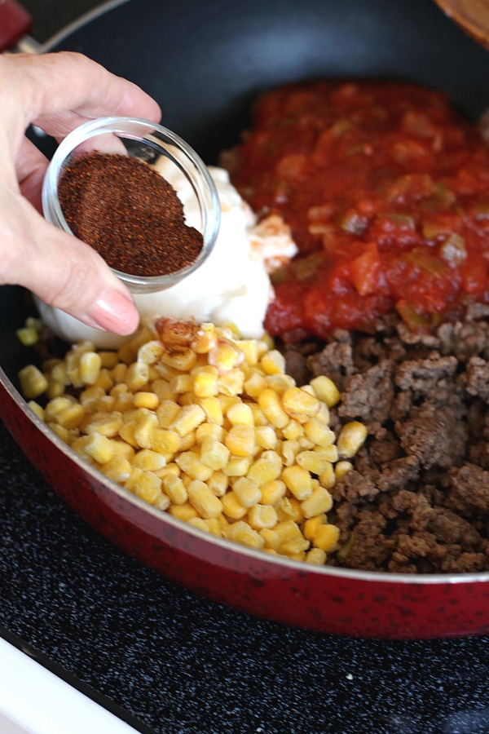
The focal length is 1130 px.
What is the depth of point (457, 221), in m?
0.528
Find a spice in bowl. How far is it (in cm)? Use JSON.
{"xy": [128, 215], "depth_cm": 43.6}
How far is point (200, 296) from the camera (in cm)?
49.1
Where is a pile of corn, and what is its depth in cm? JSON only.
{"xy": [205, 431], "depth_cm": 43.9}
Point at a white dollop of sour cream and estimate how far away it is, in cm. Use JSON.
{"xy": [214, 279], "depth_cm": 49.2}
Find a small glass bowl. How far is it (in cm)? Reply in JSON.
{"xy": [150, 152], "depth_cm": 45.5}
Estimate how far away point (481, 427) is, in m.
0.473
